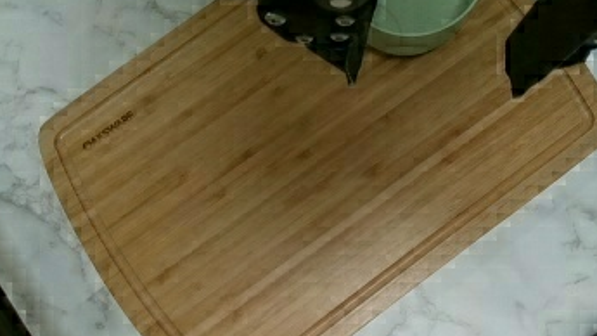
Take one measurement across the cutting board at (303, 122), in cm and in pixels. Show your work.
Physical size ~ 29.3 cm
Opposite edges: (212, 3), (421, 277)
Size in pixels = sqrt((421 - 212)**2 + (277 - 3)**2) = 345 px
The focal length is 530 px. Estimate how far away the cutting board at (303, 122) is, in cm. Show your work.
Distance from the camera = focal length * physical size / size in pixels = 530 * 29.3 / 345 = 45.0 cm
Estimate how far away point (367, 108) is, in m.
0.45
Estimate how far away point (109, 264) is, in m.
0.43
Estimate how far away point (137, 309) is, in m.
0.43
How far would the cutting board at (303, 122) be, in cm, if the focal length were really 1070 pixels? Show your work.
Distance from the camera = focal length * physical size / size in pixels = 1070 * 29.3 / 345 = 90.9 cm
